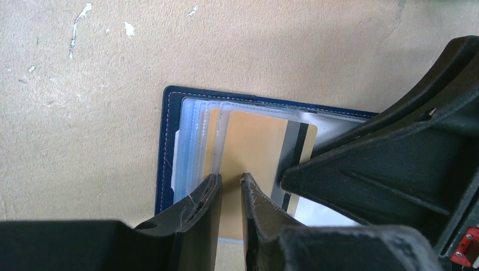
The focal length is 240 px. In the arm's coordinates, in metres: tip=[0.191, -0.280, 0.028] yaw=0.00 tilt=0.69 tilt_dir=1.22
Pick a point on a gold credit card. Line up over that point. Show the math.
Gold credit card: at (268, 141)
Going straight down, the gripper lands at: (227, 174)
Offset right in the image ≈ 0.027 m
Offset up in the image ≈ 0.021 m
Image right, in the arm's axes = (cos(yaw), sin(yaw)) = (cos(0.00), sin(0.00)) = (1.000, 0.000)
Image up, in the arm's axes = (-sin(yaw), cos(yaw)) = (0.000, 1.000)
Move = offset right × image right + offset up × image up = 0.027 × (1.000, 0.000) + 0.021 × (0.000, 1.000) = (0.027, 0.021) m
Target = tip + move = (0.191, -0.280) + (0.027, 0.021) = (0.218, -0.259) m
Length of the move = √(0.027² + 0.021²) = 0.034 m
Lined up before the move (within 0.02 m)? 0.034 ≥ 0.02, so no
